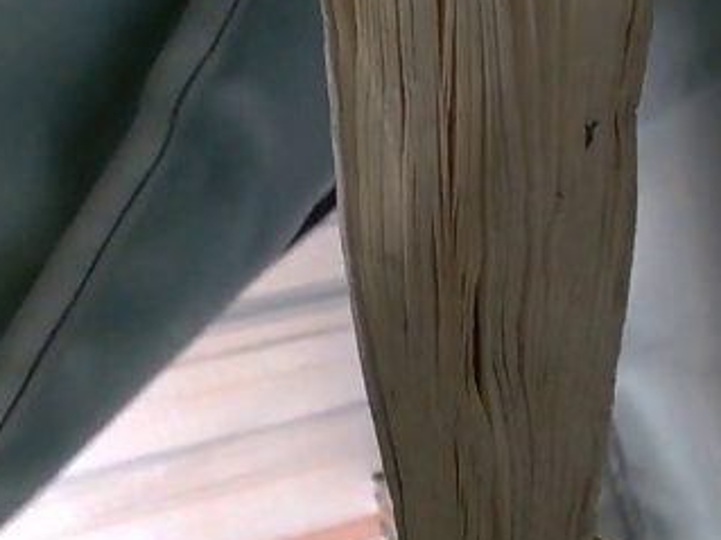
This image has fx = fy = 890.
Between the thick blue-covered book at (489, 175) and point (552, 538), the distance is 2.7 cm.
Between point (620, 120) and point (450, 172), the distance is 1.3 cm.
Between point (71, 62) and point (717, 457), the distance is 22.0 cm.
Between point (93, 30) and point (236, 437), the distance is 68.5 cm.
